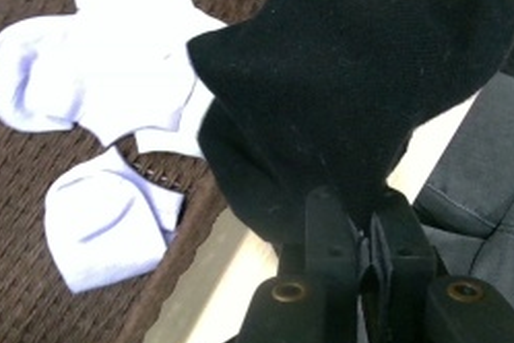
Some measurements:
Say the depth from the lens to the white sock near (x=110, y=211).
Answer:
33.2cm.
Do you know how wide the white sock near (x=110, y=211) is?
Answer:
9.9cm.
